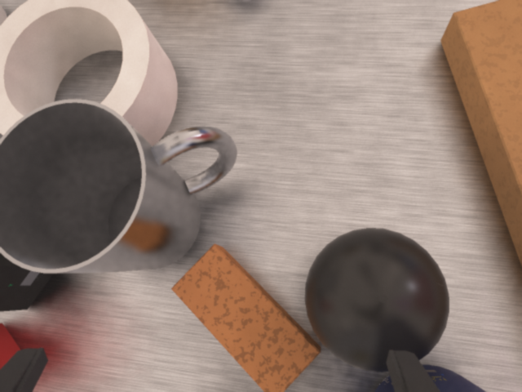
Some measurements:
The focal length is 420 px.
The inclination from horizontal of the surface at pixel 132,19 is 0 deg.
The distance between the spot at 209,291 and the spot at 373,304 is 3.7 inches.
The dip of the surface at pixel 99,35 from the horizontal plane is 90 deg.
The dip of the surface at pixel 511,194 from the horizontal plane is 90 deg.
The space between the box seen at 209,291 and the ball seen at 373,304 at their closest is 0.3 inches.
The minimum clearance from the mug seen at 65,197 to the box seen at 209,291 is 0.5 inches.
